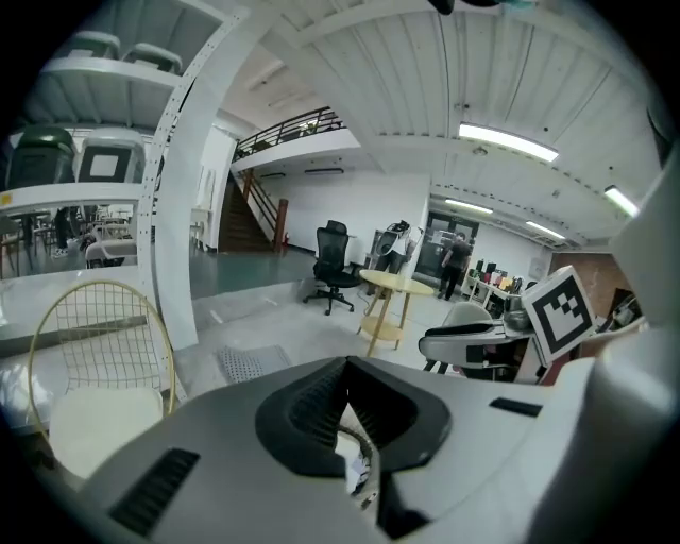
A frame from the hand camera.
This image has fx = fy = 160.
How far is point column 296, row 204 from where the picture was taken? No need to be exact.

About 4.72 m from the camera.

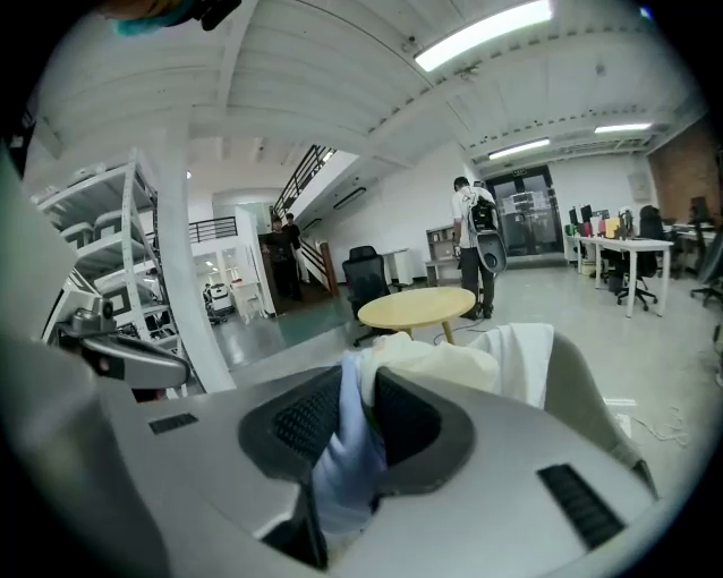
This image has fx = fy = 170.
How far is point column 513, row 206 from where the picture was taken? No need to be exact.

About 3.39 m from the camera.

